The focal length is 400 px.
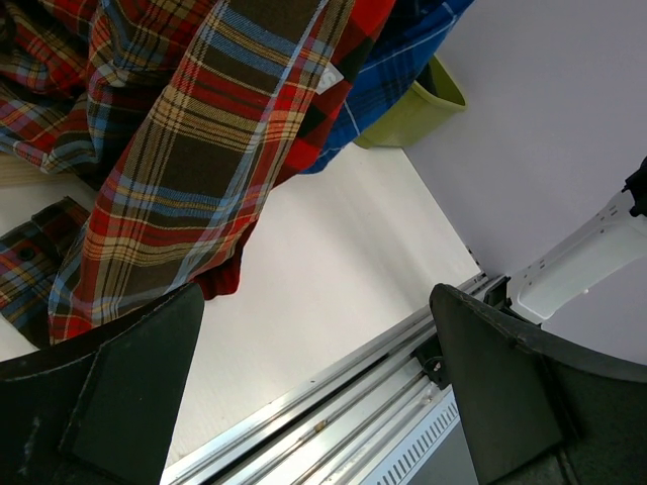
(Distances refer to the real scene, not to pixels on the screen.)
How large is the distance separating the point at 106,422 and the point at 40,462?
0.052ft

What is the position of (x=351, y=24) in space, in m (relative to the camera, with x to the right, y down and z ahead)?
(0.018, -0.149, 0.263)

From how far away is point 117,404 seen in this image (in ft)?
0.287

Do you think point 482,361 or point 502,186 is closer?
point 482,361

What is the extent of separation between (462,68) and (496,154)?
8.11 inches

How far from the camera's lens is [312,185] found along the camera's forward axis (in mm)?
650

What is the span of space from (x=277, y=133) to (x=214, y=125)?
54 millimetres

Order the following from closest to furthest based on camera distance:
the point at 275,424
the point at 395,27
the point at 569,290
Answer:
the point at 395,27
the point at 275,424
the point at 569,290

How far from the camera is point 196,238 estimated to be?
287 millimetres

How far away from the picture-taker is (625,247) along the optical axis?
432mm

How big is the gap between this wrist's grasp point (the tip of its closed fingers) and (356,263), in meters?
0.473

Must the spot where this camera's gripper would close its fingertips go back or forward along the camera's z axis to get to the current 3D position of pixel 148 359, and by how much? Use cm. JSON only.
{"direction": "back", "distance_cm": 4.7}

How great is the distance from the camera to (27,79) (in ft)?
1.129

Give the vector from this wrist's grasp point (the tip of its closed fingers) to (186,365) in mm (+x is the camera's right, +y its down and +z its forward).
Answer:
(-45, 21, -17)

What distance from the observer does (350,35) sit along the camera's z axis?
0.269m

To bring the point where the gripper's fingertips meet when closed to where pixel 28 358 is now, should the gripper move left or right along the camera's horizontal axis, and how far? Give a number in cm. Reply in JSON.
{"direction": "left", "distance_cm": 6.0}

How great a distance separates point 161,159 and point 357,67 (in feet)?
0.512

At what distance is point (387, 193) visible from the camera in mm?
776

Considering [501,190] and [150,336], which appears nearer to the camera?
[150,336]

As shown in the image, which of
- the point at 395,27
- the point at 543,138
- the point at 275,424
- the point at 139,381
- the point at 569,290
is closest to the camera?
the point at 139,381

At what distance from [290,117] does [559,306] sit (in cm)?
44.2

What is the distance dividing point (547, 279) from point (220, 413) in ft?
1.375

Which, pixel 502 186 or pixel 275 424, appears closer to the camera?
pixel 275 424

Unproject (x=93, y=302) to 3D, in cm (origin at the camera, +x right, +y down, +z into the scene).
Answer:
(-17.8, 4.3, 30.0)

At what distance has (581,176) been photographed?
0.754m

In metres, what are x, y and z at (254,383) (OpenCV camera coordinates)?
(-0.077, 0.149, 0.426)

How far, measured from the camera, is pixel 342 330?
1.754ft
